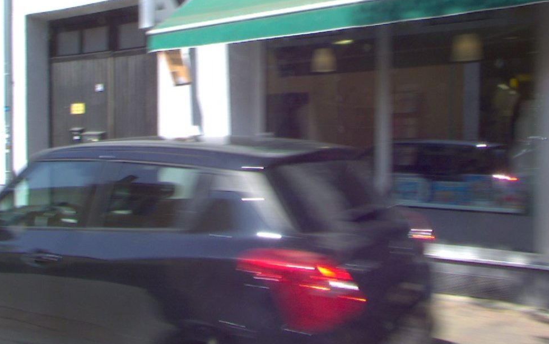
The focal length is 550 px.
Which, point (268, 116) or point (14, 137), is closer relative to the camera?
point (268, 116)

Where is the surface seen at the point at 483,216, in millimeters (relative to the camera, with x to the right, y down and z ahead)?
(1957, 394, 5093)

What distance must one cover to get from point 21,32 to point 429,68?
679 centimetres

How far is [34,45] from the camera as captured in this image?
28.5ft

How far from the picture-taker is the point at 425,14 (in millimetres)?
3981

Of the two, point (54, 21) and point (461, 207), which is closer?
point (461, 207)

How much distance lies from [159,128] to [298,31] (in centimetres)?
372

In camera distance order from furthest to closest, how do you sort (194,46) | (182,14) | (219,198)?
1. (182,14)
2. (194,46)
3. (219,198)

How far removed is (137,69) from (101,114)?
962 millimetres

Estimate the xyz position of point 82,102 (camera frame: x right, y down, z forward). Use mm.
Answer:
(-2991, -1039, 8640)

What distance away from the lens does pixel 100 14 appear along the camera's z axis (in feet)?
27.1

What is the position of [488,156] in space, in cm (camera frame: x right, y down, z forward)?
(351, -25, 887)

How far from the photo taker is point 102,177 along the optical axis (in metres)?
3.05

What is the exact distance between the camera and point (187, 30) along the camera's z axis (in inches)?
208

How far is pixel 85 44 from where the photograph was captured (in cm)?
858

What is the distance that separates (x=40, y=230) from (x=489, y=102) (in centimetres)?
845

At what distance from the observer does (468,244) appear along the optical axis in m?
5.09

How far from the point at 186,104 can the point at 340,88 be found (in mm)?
4364

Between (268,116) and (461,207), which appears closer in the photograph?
(461,207)

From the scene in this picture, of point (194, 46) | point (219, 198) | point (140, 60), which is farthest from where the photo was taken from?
point (140, 60)

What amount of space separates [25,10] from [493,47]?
7537mm

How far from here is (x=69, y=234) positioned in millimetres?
3940

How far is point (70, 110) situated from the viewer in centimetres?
880
